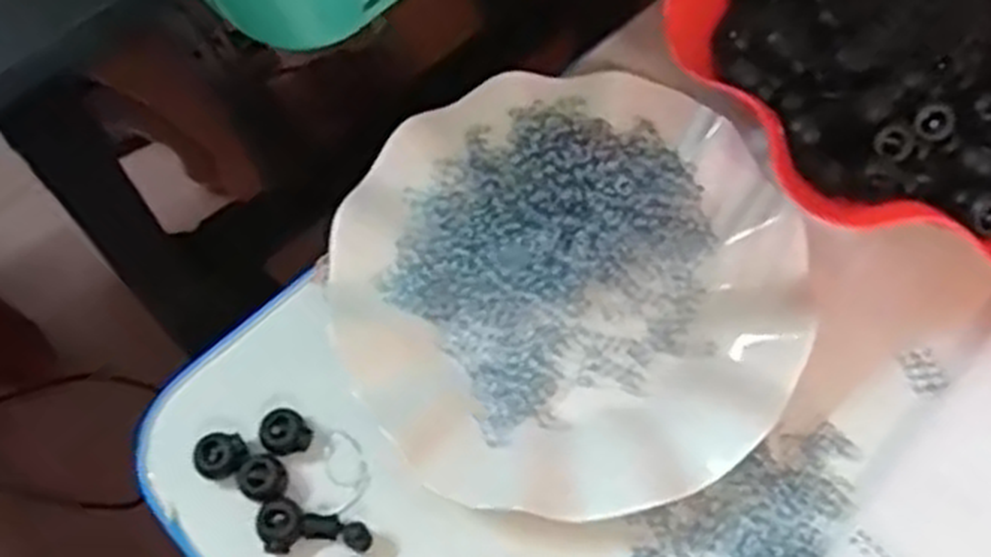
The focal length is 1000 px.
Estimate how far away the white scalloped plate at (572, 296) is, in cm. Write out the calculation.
Edge pixels: (325, 296), (807, 296)
Physical span ≈ 19.2 cm
Span in pixels = 807 - 325 = 482 px
Depth = focal length × physical span / span in pixels = 1000 × 19.2 / 482 = 39.8 cm
